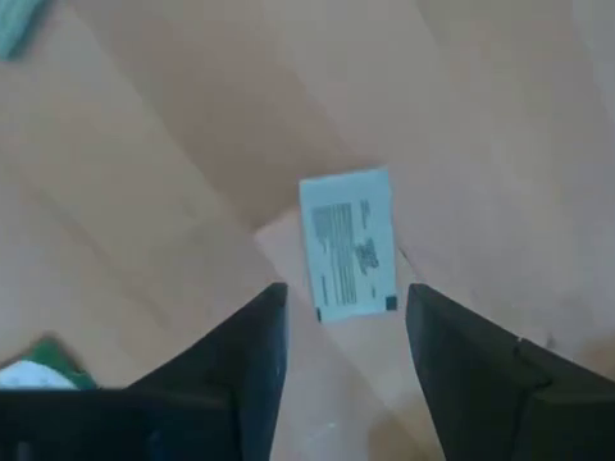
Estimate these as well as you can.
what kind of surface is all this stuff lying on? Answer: a pale, wood-look surface
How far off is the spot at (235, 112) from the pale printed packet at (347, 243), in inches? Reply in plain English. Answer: About 2.9in.
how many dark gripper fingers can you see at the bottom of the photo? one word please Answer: two
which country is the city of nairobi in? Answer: nairobi is in kenya.
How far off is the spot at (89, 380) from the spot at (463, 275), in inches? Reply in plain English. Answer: 7.1in or so.
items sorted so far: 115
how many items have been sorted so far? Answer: 115 items have been sorted so far.
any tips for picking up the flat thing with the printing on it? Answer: line the fingers up with its long sides and close gently so it doesn't get bent or crushed.
